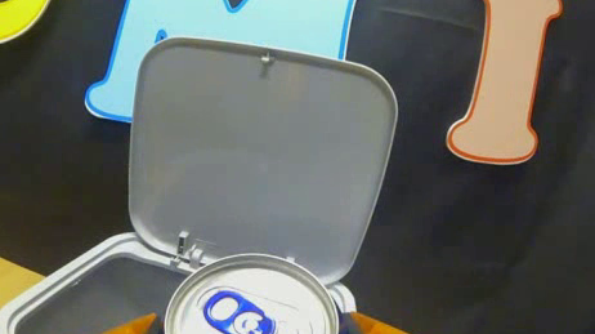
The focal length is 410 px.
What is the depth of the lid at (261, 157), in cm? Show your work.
Actual size ≈ 19.2 cm
Edges: (132, 132), (381, 181)
Size in the image = √((381 − 132)² + (181 − 132)²) = 254 px
Distance from the camera = focal length × actual size ÷ size in the image = 410 × 19.2 ÷ 254 = 31.0 cm
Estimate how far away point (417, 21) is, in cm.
45.7
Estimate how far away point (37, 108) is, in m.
0.553
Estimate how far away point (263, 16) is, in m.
0.469
